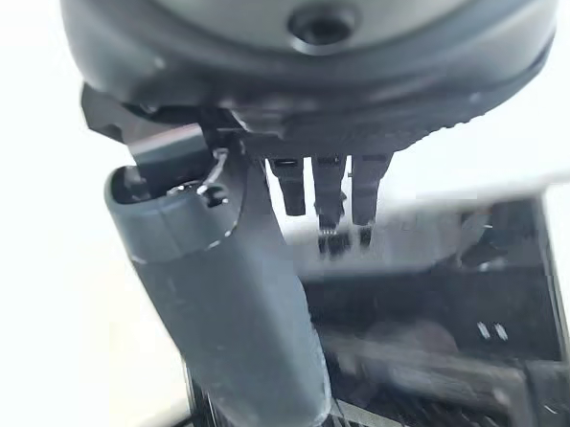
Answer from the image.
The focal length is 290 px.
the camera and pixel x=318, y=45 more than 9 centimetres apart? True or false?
False.
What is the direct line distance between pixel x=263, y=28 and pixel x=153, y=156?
The direct distance between pixel x=263, y=28 and pixel x=153, y=156 works out to 3.4 centimetres.
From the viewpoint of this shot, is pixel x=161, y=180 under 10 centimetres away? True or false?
True.
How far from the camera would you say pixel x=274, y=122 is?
In this image, the depth of pixel x=274, y=122 is roughly 6.0 centimetres.
